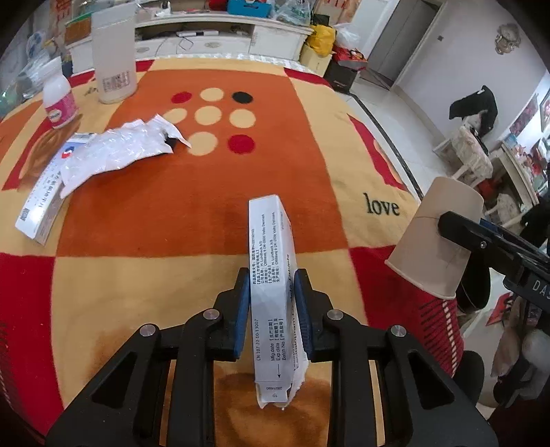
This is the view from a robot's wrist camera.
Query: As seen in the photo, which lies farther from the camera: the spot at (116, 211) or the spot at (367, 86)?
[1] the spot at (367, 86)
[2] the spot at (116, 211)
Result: [1]
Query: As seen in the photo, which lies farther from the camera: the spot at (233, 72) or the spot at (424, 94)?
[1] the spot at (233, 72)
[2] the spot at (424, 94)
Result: [2]
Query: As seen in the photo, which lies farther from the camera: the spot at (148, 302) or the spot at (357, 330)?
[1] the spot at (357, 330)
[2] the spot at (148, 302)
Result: [2]
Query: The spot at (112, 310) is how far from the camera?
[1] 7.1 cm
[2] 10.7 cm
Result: [2]
